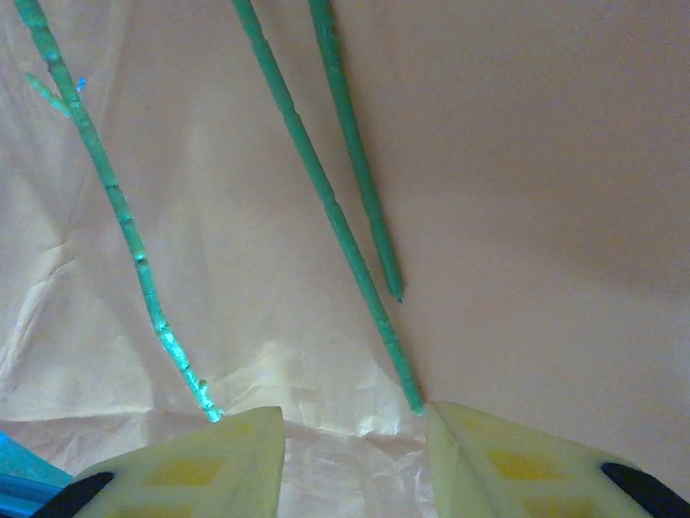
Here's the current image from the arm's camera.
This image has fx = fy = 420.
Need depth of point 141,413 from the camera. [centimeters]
23.1 cm.
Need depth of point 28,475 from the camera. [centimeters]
29.2 cm.
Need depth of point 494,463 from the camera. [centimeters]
6.8 cm.
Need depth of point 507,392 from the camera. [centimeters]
15.1 cm.
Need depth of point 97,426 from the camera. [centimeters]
25.1 cm.
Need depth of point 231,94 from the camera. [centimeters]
14.4 cm.
